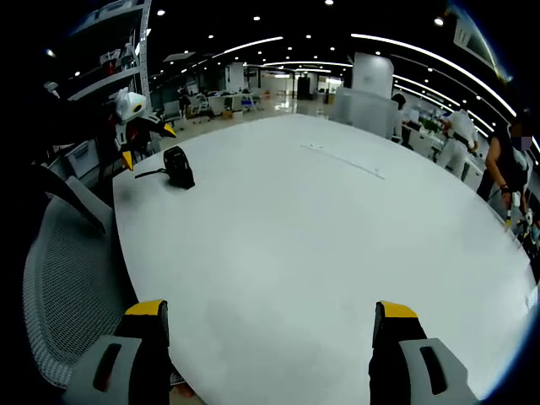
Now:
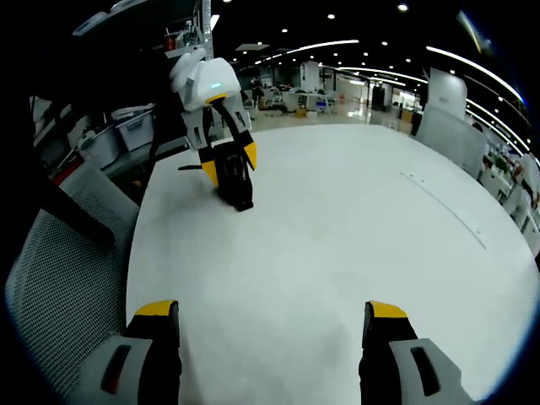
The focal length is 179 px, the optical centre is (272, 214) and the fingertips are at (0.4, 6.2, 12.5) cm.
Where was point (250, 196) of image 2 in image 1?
[192, 179]
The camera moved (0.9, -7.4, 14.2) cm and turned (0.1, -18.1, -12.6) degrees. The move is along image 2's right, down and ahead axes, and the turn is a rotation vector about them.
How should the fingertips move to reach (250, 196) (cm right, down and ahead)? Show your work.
Match in image 1: (192, 179)
Lens distortion: too large to triangulate
Depth by eye ≈ 27.0 cm
Right of the camera = (x - centre x) · depth / focal length = (250 - 272) · 27.0 / 179 = -3.3 cm
Down from the camera = (y - centre y) · depth / focal length = (196 - 214) · 27.0 / 179 = -2.7 cm
Offset = (right, down, depth) - fingertips = (-3.3, -2.7, 27.0) - (0.4, 6.2, 12.5) = (-3.7, -8.9, 14.5) cm
Between the fingers? no
